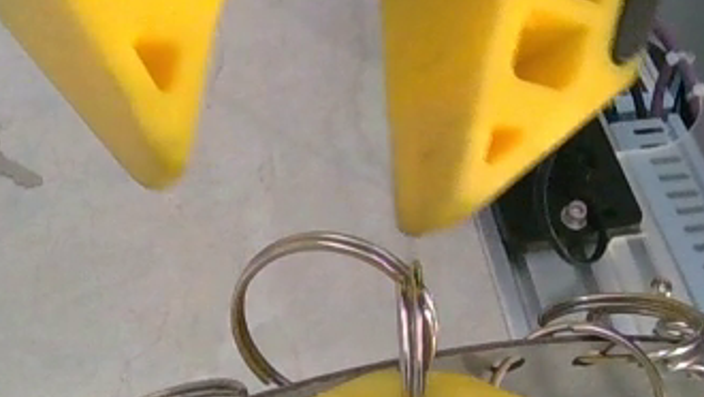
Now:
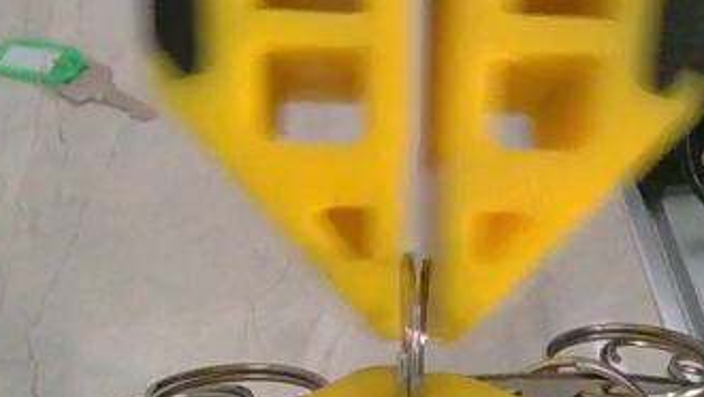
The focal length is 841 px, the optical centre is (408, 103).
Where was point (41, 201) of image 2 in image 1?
out of view
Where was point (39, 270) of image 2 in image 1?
out of view
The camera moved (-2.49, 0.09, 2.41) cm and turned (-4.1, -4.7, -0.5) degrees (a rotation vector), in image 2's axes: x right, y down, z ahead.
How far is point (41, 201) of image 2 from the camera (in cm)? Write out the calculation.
In image 1: out of view, so can't triangulate
Estimated depth ≈ 35.8 cm
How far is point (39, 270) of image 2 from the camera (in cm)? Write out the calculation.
In image 1: out of view, so can't triangulate
Estimated depth ≈ 33.8 cm
